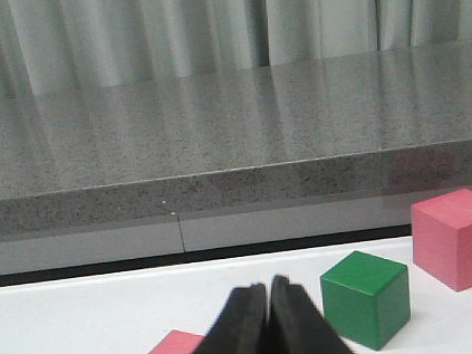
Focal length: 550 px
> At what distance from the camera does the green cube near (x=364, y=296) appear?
Somewhere near 39.4 centimetres.
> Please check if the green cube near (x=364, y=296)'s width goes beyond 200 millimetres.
no
